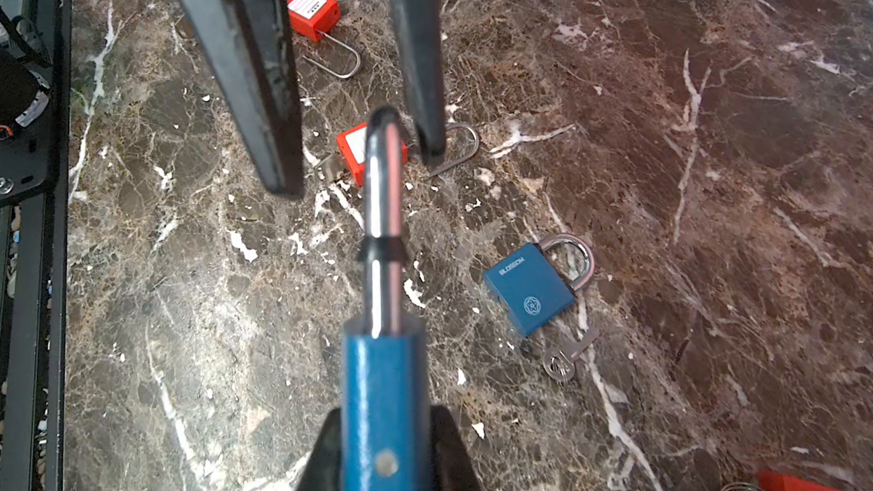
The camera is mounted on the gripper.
[request] Measuring how far the key located at (563, 359) is from the blue padlock located at (382, 379), with the tape's end hooked on the key located at (563, 359), which way does the tape run across the photo: right or left?
[reply] left
[request] If the picture were reflected across its vertical centre line, is the blue padlock located at (382, 379) then to the right or left of the key located at (563, 359)?
[reply] right
[request] Consider two claims. First: the blue padlock located at (382, 379) is farther from the lens than the key located at (563, 359). Second: the key located at (563, 359) is farther from the lens than the blue padlock located at (382, 379). Which one is wrong, the first claim or the second claim?
[reply] the first claim
